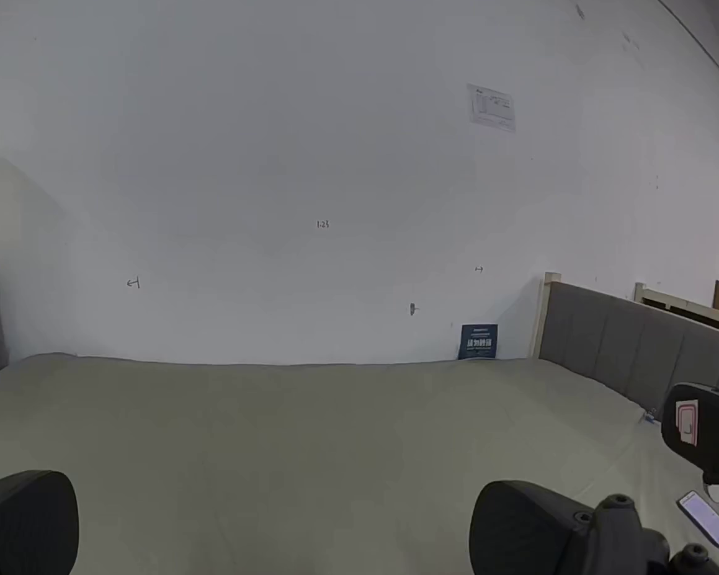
Q: Which one is more in the foreground, pixel (275, 77) or pixel (486, 277)?
Options: pixel (275, 77) | pixel (486, 277)
A: pixel (275, 77)
Q: From where this photo was taken, how far away is pixel (69, 134)?
Options: 1725 mm | 857 mm
A: 857 mm
Q: I want to know how far pixel (48, 409) is from the camera.
Options: 369 mm | 892 mm | 574 mm | 1387 mm
A: 574 mm
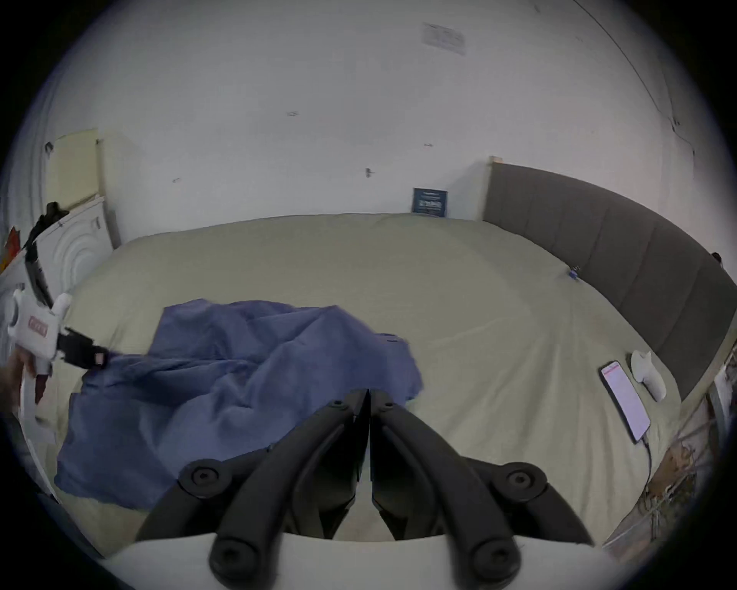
Q: Which one is more in the foreground, pixel (430, 436) or pixel (488, 408)?
Options: pixel (488, 408) | pixel (430, 436)
A: pixel (430, 436)
Q: From where this photo was taken, how far away is pixel (464, 225)?
Options: 786 mm | 1221 mm
A: 786 mm
Q: I want to know how far pixel (489, 290) is from the camera.
Options: 103 mm | 388 mm | 200 mm
A: 388 mm
